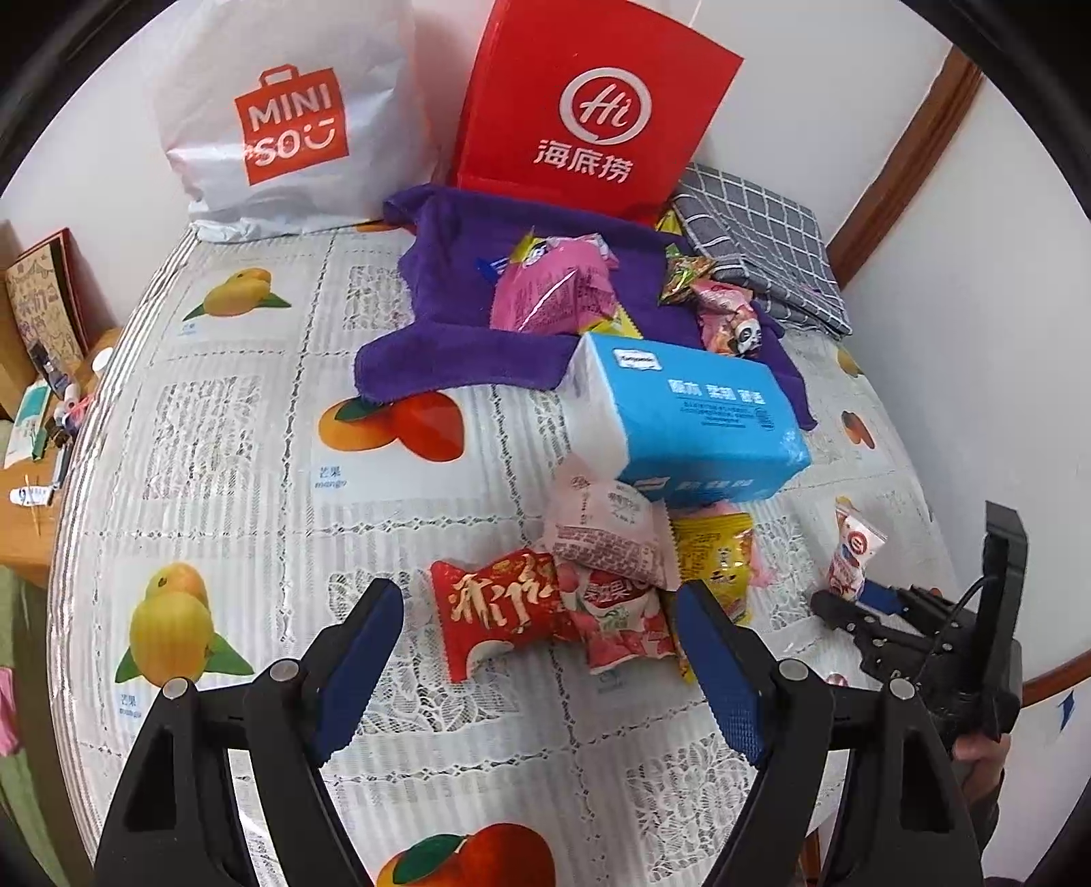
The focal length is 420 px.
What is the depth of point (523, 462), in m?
0.240
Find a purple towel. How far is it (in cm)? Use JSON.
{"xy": [464, 327], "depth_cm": 22.9}
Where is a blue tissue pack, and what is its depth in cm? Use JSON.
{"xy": [689, 424], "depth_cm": 20.9}
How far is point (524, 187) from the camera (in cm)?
34.2
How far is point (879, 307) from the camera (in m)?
0.535
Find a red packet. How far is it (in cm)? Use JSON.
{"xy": [497, 601], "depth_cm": 17.3}
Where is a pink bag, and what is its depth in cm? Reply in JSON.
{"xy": [552, 293], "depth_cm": 24.9}
